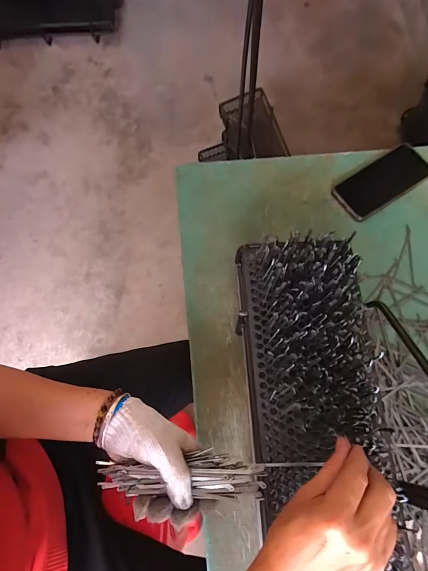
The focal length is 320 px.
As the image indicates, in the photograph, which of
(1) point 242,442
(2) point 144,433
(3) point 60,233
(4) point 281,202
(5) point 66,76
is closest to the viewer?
(2) point 144,433

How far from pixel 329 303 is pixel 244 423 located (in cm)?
19.2

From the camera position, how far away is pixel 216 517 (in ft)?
1.118

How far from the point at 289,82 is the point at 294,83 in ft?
0.069

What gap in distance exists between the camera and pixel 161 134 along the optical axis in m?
1.582

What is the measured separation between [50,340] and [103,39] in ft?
4.713

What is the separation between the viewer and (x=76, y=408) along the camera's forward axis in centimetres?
29.9

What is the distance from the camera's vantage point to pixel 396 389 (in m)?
0.420

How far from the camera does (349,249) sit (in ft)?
1.294

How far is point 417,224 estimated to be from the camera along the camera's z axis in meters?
0.572

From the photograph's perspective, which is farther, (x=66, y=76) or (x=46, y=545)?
(x=66, y=76)

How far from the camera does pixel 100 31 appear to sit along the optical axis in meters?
1.784

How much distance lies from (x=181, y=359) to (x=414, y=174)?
1.632 ft

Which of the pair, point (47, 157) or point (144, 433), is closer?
point (144, 433)

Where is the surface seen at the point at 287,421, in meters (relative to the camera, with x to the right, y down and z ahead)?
(0.082, 0.157, 0.329)

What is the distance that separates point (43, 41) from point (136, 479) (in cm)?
214.4

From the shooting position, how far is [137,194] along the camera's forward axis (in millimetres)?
1403

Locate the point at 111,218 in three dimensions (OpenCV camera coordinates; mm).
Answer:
(-412, -221, 1355)

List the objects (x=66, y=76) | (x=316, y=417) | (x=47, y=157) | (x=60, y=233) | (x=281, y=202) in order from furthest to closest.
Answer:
(x=66, y=76) > (x=47, y=157) > (x=60, y=233) > (x=281, y=202) > (x=316, y=417)

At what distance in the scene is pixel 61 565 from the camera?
0.993ft

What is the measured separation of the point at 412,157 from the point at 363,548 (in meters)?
0.618

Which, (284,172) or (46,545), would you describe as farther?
(284,172)

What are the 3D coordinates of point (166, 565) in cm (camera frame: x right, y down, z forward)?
(-7.1, 41.9, 37.8)
